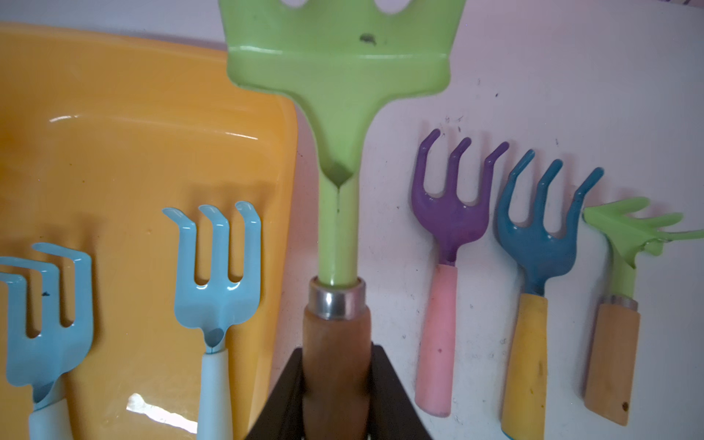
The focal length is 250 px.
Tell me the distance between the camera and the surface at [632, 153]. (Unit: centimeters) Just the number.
24.9

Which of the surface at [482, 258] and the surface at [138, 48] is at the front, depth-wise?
surface at [138, 48]

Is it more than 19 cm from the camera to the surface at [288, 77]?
Nope

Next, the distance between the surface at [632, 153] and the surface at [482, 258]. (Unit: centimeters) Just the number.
19.5

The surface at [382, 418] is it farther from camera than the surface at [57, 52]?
Nope

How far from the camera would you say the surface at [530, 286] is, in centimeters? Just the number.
20.6

